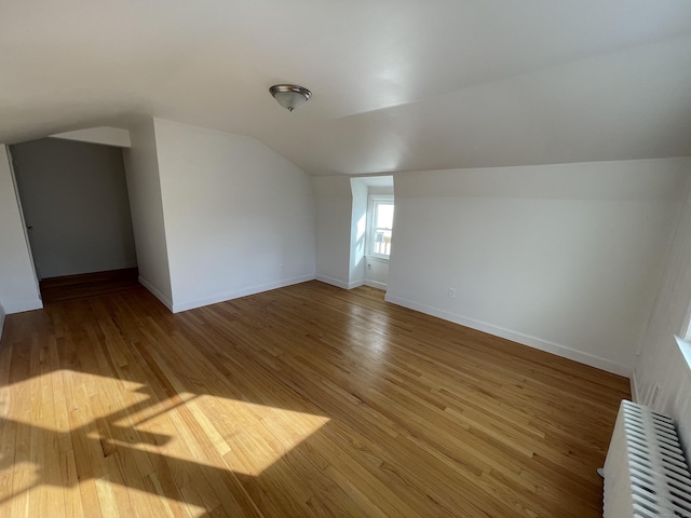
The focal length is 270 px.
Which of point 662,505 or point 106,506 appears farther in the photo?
point 106,506

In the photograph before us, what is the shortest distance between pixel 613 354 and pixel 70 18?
4403 mm

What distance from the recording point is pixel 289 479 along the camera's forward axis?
4.83 ft

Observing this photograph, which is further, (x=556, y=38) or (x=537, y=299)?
(x=537, y=299)

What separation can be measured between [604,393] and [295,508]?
2.61 metres

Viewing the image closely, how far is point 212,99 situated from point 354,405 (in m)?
2.91

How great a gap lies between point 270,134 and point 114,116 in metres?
1.65

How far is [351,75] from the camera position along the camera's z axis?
1846 millimetres

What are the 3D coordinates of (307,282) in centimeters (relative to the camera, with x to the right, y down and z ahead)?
(-73, 44, 511)

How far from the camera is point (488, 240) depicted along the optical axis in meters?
3.18

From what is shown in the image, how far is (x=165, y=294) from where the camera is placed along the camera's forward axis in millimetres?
3697

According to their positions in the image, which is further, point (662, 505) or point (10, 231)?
point (10, 231)

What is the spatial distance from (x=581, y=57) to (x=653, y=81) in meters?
0.47

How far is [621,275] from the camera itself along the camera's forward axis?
8.04 ft

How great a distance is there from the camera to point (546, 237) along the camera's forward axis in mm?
2789

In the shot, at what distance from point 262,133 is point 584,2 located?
10.7ft

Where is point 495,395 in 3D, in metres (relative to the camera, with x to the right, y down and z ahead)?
(1.22, 1.12, 2.20)

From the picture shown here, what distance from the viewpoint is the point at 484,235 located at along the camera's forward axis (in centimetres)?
321

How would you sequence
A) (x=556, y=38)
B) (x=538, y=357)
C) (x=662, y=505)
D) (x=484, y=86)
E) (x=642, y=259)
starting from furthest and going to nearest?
(x=538, y=357), (x=642, y=259), (x=484, y=86), (x=556, y=38), (x=662, y=505)

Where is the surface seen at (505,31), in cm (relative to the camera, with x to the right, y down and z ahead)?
(78, -110, 130)

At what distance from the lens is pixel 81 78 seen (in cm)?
173

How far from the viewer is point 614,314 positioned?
250cm

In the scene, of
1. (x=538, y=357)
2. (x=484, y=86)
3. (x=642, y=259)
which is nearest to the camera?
(x=484, y=86)
